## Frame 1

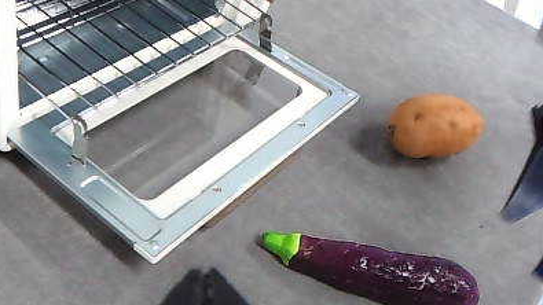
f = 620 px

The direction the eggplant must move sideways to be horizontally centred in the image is left.
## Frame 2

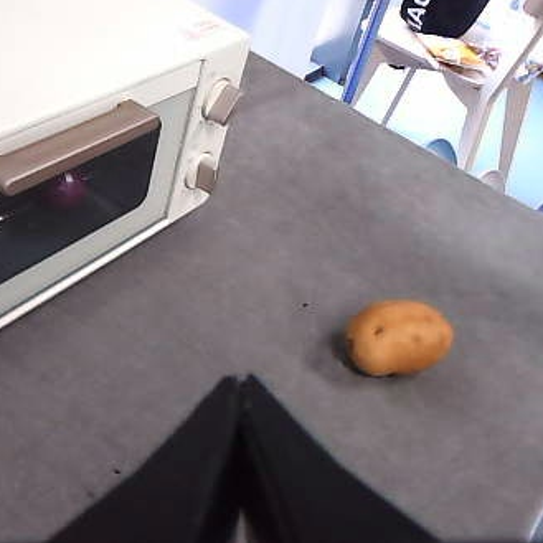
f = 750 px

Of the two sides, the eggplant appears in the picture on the left.
